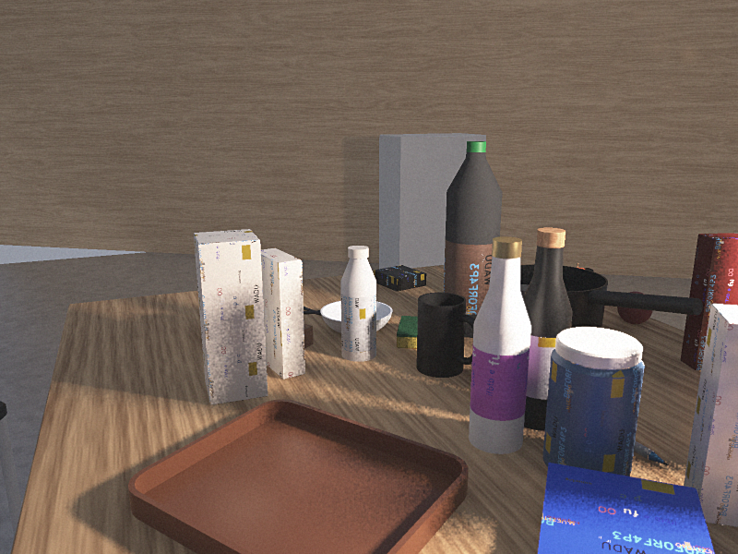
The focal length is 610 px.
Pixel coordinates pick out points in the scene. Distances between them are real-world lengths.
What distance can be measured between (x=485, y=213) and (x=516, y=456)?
0.411 metres

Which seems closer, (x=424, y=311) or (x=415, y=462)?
(x=415, y=462)

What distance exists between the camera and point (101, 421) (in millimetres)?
738

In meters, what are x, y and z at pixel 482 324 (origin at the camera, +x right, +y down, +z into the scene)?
(0.119, 0.050, 0.644)

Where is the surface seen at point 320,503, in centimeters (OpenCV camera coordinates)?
(-4.6, 21.4, 57.9)

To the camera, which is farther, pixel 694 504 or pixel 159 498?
pixel 159 498

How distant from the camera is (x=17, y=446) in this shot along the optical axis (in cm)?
214.4

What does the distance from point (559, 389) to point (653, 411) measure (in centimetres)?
23.8

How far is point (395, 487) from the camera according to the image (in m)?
0.604

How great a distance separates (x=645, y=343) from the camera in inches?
38.59

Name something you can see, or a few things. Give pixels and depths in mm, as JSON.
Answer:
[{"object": "bottle", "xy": [471, 229], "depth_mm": 957}, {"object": "tray", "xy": [300, 487], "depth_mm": 605}, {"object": "box", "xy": [232, 314], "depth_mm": 757}]

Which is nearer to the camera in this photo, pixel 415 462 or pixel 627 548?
pixel 627 548

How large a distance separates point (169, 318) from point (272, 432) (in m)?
0.478

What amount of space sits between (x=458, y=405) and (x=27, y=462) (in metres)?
1.843

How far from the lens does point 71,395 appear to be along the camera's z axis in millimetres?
805

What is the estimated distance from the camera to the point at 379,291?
1.259m

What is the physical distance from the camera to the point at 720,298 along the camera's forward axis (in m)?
0.850

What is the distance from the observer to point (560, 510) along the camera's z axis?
0.520 metres
